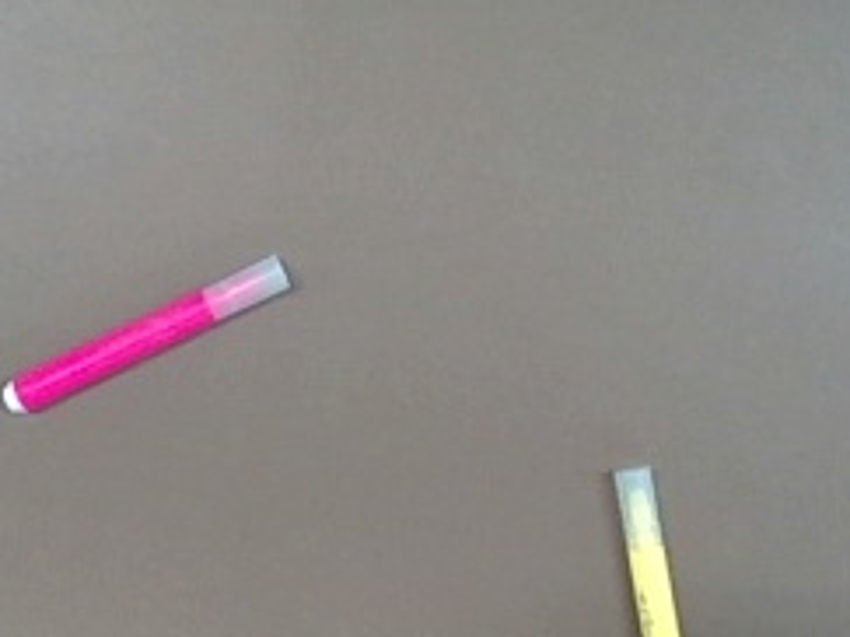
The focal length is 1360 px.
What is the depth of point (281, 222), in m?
0.587
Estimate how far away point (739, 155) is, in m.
0.579
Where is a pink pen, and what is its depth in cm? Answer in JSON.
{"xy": [246, 288], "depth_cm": 58.7}
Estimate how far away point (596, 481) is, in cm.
59.5
